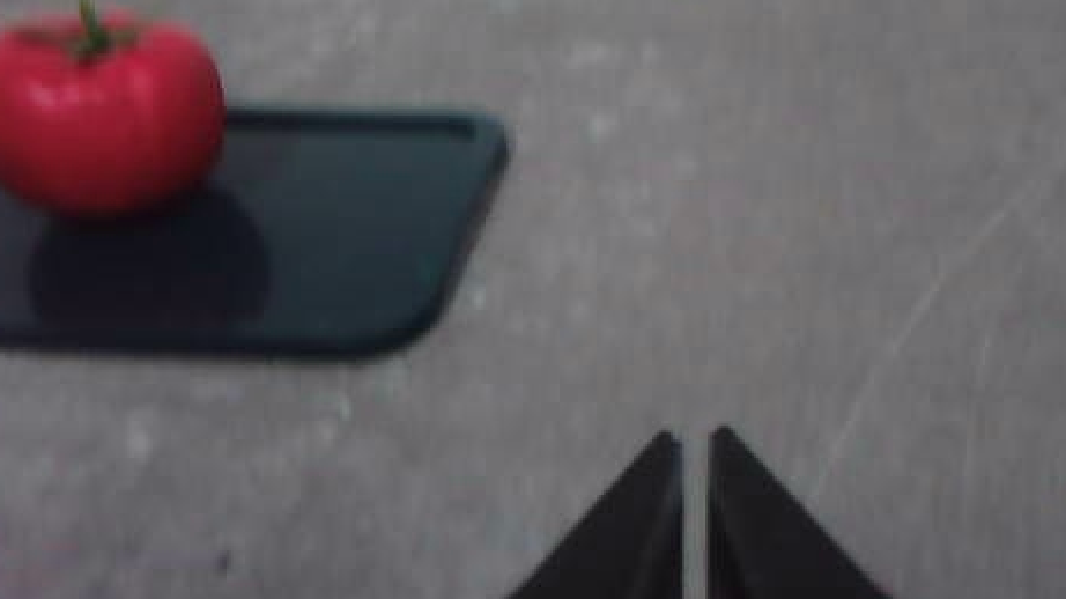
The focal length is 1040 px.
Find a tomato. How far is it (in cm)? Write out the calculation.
Position in the image: (93, 107)
Endpoints: (94, 8), (94, 216)
Size in pixels = 216 - 8 = 208 px
True size ~ 7.5 cm
Depth = focal length * true size / size in pixels = 1040 * 7.5 / 208 = 37.5 cm
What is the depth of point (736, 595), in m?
0.096
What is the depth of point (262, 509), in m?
0.270
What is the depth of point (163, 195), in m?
0.376
